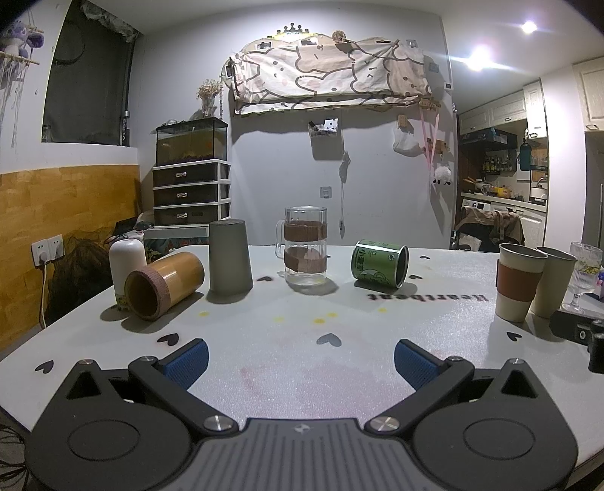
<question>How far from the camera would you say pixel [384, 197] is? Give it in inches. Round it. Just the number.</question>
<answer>50</answer>
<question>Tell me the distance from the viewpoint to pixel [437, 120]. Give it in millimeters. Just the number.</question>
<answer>1102</answer>
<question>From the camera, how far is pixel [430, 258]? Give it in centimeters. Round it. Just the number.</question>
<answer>65</answer>
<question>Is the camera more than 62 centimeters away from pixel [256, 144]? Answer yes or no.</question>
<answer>yes</answer>
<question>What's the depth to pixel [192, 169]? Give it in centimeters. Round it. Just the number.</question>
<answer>109</answer>
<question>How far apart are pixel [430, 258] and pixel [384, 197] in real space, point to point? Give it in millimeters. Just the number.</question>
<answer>706</answer>
